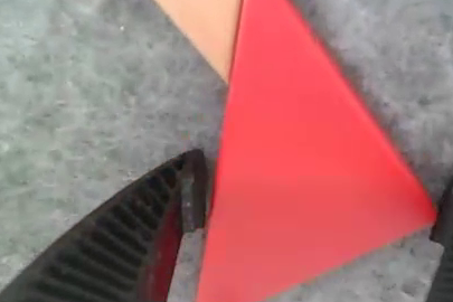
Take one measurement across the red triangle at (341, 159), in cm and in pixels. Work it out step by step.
Real size ≈ 4.0 cm
Edges: (221, 141), (409, 170)
Size in pixels = sqrt((409 - 221)^2 + (170 - 141)^2) = 190 px
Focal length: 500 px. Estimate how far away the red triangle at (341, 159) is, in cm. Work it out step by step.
Distance from the camera = focal length * real size / size in pixels = 500 * 4.0 / 190 = 10.5 cm
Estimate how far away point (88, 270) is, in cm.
8.5
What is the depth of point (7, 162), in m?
0.116
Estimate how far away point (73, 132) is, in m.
0.112
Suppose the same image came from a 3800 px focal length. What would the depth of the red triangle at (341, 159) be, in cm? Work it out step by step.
Distance from the camera = focal length * real size / size in pixels = 3800 * 4.0 / 190 = 80.0 cm
